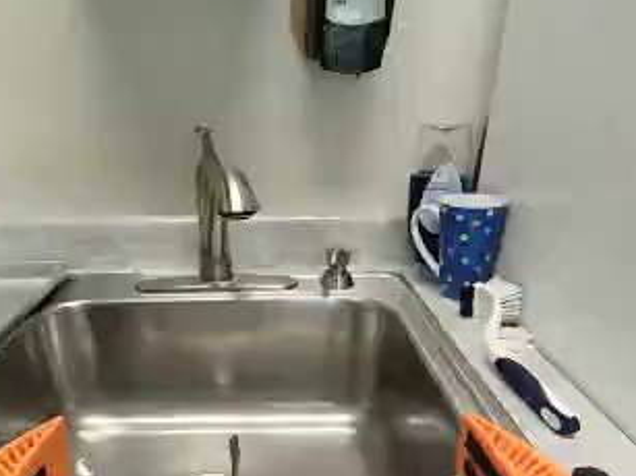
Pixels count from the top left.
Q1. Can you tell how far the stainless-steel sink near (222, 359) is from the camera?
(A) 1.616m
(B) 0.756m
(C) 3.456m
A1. (B)

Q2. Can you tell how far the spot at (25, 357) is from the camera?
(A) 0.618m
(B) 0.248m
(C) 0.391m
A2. (A)

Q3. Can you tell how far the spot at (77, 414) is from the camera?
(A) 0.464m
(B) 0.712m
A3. (B)

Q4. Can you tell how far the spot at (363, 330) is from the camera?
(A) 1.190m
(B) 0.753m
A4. (B)

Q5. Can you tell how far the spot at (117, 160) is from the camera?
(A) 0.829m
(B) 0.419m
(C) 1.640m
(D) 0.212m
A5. (A)

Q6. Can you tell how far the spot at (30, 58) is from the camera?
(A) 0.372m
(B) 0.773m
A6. (B)

